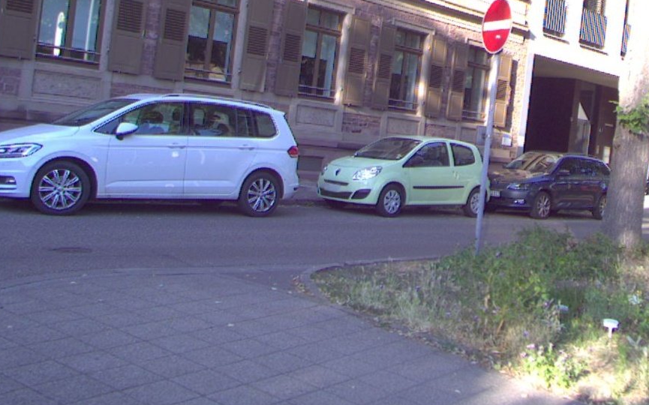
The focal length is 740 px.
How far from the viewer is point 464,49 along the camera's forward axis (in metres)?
19.1

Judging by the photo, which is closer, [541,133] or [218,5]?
[218,5]

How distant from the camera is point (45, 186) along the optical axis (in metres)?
9.67

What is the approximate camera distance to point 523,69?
2077cm

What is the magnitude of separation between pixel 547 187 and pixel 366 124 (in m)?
4.53

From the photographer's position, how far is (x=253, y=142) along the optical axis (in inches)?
439

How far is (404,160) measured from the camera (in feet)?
43.6

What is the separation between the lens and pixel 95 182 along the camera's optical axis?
389 inches

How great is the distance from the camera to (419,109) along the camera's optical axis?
733 inches

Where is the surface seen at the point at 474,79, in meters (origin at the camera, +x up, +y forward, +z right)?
(3.26, 19.88, 4.15)

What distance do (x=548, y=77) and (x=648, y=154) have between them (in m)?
19.4

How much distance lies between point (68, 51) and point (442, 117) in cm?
936

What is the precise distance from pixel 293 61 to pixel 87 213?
6798 mm

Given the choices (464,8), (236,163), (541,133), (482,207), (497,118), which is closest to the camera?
(236,163)

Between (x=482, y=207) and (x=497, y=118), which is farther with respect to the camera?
(x=497, y=118)

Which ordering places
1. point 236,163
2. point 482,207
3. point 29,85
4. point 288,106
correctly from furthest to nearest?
point 288,106 → point 482,207 → point 29,85 → point 236,163

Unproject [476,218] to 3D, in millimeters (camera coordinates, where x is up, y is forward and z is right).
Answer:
(-316, 14604, 3040)

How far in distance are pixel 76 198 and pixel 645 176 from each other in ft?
23.3

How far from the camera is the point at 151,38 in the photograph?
1413 centimetres

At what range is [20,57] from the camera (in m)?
12.8

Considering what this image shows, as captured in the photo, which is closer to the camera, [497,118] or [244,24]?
[244,24]

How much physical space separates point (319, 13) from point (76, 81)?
580 cm

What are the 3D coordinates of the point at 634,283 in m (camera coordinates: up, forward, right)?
(-0.75, 6.81, 2.94)
